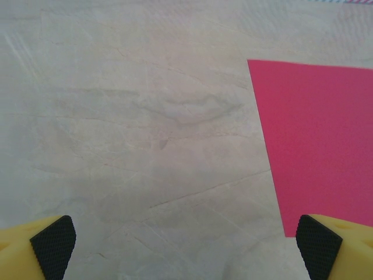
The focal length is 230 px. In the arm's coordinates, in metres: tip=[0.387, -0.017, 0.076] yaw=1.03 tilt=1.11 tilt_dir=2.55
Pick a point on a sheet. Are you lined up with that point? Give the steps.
Sheet: pixel (317, 146)
Spot straight below the gripper: (176, 256)
Error right in the picture ~ 0.120 m
Error up in the picture ~ 0.085 m
Picture right, in the arm's axes = (cos(yaw), sin(yaw)) = (cos(1.03), sin(1.03)) = (0.515, 0.857)
Picture up, in the arm's axes = (-sin(yaw), cos(yaw)) = (-0.857, 0.515)
Move = error right * picture right + error up * picture up = 0.120 * (0.515, 0.857) + 0.085 * (-0.857, 0.515) = (-0.011, 0.147) m
New position = tip + move = (0.387, -0.017) + (-0.011, 0.147) = (0.376, 0.130) m
Distance to move = sqrt((-0.011)**2 + 0.147**2) = 0.147 m
Lined up (within 0.02 m)? 0.147 >= 0.02, so no
